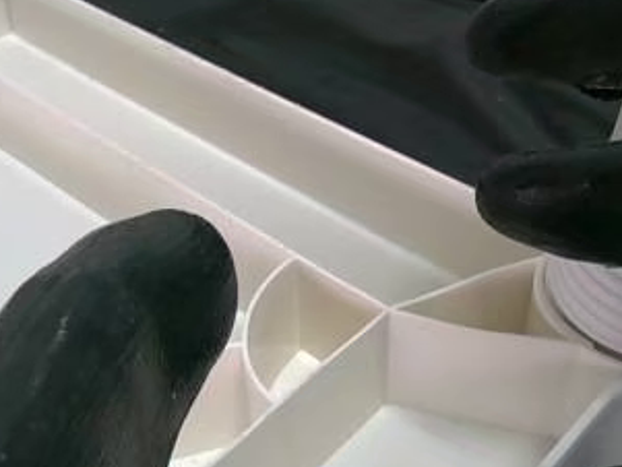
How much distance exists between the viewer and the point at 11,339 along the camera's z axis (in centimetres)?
7.0

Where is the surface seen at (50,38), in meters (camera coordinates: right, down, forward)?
(-0.101, -0.077, 0.336)

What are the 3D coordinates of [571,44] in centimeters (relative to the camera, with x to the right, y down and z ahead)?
(6.1, -4.5, 19.0)

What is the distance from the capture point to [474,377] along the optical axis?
199 millimetres

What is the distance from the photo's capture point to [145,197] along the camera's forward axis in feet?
0.806

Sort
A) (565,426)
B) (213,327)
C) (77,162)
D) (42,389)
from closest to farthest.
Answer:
1. (42,389)
2. (213,327)
3. (565,426)
4. (77,162)

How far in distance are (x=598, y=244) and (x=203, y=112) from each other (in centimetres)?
17.3

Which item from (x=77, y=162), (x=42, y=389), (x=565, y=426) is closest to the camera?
(x=42, y=389)

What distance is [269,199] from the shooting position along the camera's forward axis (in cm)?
27.5

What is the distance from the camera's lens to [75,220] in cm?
27.2

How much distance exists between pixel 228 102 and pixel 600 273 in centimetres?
14.5

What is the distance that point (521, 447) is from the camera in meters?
0.200

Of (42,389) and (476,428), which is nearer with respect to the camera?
(42,389)

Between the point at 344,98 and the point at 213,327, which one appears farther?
the point at 344,98

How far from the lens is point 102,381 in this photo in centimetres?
7.1

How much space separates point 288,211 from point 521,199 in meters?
0.125

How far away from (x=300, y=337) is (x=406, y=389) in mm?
30

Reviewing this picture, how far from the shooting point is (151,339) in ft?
0.265

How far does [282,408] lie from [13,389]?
12.2 centimetres

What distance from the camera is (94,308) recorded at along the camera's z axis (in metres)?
0.074

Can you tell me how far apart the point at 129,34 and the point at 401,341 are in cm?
16.7

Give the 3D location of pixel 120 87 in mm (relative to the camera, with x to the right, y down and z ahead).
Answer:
(-69, -54, 317)
